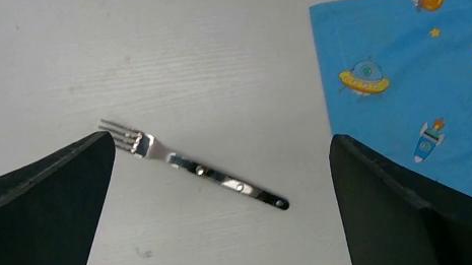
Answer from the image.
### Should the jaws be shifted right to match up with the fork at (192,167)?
no

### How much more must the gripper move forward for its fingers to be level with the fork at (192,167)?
12.1 centimetres

